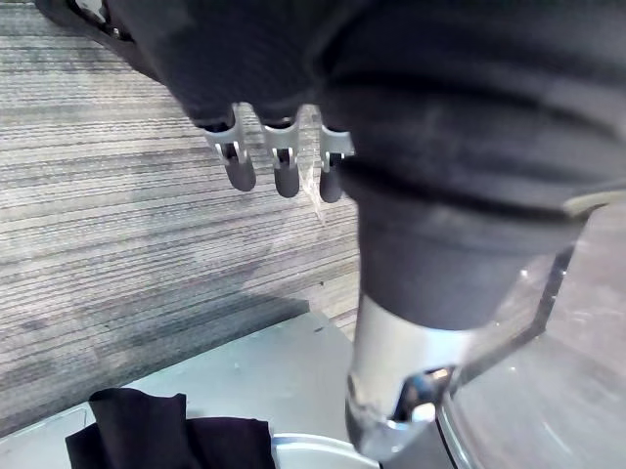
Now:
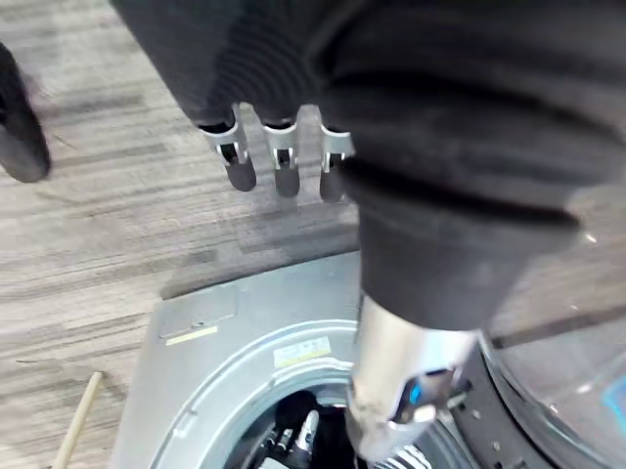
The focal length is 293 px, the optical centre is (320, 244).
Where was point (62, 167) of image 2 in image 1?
out of view
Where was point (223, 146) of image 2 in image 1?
on the gripper
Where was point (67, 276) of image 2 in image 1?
out of view
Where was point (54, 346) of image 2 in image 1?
out of view
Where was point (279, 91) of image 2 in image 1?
on the gripper
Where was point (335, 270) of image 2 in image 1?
[256, 372]
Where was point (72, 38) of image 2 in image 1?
out of view
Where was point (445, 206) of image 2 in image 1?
on the gripper
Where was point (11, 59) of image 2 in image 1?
out of view
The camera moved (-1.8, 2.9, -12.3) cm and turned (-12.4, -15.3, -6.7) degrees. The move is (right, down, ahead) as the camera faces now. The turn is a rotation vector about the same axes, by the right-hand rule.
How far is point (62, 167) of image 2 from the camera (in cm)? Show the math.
Match in image 1: out of view, so can't triangulate
Depth by eye ≈ 46.4 cm
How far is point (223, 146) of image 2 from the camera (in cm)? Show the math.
Match in image 1: it moves with the camera, so can't triangulate
Depth by eye ≈ 12.4 cm
